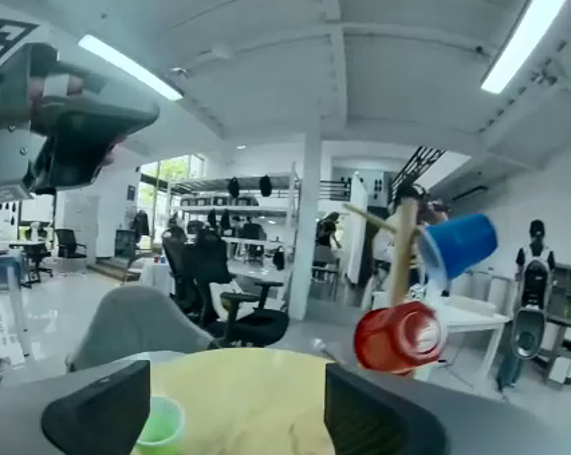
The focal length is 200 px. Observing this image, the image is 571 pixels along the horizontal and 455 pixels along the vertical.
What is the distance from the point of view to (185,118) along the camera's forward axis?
291.7 cm

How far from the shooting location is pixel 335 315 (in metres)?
2.815

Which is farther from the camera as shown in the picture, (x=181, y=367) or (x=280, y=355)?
(x=280, y=355)

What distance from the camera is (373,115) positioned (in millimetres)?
2721

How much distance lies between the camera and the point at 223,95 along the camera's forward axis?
2474 millimetres

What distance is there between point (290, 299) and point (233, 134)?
9.142 ft

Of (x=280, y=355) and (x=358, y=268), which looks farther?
(x=358, y=268)

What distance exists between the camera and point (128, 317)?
54.0 cm

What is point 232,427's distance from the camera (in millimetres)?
206

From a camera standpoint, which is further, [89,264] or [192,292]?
[89,264]

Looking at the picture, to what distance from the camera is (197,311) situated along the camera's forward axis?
60.80 inches

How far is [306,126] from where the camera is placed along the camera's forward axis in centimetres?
298.7

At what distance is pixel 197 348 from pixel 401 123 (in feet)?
11.242

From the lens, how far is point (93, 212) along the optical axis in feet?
12.014

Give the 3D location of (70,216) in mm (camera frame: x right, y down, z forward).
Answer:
(-4780, -517, 3066)

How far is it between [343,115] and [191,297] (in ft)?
8.993

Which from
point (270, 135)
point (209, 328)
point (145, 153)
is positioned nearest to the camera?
point (209, 328)

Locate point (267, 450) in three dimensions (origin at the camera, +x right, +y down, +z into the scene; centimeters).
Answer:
(-0.5, 29.7, 17.7)

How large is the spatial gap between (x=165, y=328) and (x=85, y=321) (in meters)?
2.049

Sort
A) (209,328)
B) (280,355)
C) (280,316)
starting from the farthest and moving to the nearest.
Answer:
1. (280,316)
2. (209,328)
3. (280,355)

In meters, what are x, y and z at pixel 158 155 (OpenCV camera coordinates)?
(-2.576, -1.636, 3.745)

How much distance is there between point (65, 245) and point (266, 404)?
5019 millimetres

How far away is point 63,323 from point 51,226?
3619 mm
